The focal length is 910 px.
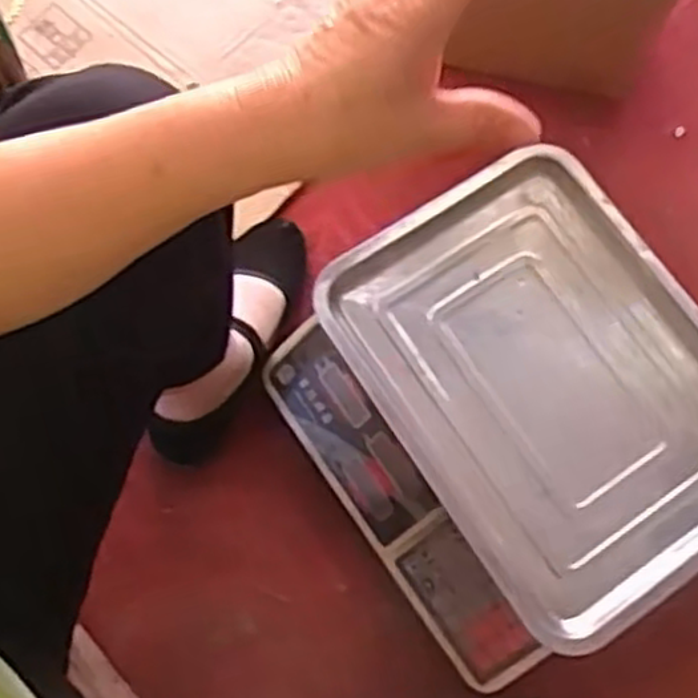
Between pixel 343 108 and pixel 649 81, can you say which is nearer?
pixel 343 108

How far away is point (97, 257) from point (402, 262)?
0.39 meters

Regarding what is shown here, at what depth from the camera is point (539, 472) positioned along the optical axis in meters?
0.71

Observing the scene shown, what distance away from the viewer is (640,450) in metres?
0.71

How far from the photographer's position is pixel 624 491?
70.2 cm

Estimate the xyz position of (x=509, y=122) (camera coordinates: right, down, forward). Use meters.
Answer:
(0.067, -0.094, 0.371)

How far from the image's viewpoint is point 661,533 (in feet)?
2.26

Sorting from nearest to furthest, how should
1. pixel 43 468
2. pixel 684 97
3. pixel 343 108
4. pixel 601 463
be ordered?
pixel 343 108 → pixel 43 468 → pixel 601 463 → pixel 684 97

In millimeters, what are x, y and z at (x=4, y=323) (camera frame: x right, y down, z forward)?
(-149, -11, 399)

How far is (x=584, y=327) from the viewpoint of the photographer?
745mm

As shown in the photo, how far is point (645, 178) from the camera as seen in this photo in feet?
2.86

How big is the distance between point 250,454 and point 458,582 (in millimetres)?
213

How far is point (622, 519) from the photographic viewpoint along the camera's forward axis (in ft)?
2.28

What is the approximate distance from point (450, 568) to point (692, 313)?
0.29 m

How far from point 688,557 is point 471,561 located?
0.544 feet

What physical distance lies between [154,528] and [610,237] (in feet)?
1.52

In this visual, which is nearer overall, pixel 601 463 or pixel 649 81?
pixel 601 463

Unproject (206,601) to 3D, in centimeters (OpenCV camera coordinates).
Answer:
(-12.1, 21.5, 80.2)

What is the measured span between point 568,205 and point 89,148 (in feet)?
1.60

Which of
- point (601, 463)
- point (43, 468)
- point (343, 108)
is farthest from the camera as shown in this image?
point (601, 463)

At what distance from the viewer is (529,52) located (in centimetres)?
76.8

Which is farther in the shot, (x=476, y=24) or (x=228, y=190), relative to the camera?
(x=476, y=24)

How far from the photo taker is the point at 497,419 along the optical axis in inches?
28.70
